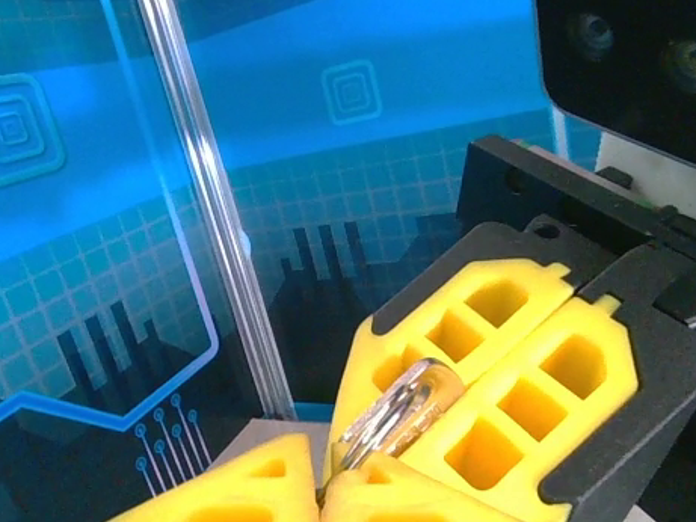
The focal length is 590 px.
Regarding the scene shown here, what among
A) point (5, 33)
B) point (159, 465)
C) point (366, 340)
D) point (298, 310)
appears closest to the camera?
point (366, 340)

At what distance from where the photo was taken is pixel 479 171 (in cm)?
15.0

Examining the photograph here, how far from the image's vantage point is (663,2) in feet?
0.306

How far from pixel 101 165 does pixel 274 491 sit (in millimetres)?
745

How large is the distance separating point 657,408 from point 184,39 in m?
0.857

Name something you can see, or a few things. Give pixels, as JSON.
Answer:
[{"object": "keyring", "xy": [360, 447]}]

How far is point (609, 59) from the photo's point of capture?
109 mm

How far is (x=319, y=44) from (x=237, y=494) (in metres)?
0.752

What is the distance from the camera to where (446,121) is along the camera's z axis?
73.2cm

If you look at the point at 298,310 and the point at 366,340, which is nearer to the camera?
the point at 366,340

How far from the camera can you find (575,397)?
0.332 ft

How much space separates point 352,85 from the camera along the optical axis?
2.497 feet

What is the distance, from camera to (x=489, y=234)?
12.7 cm

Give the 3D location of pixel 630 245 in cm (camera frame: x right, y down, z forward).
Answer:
(5.8, -0.3, 12.4)

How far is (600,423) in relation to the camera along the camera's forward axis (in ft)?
0.318

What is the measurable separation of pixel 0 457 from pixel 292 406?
493 mm

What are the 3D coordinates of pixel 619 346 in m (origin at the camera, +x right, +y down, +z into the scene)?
(0.047, 0.015, 0.104)

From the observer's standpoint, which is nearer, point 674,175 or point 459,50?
point 674,175
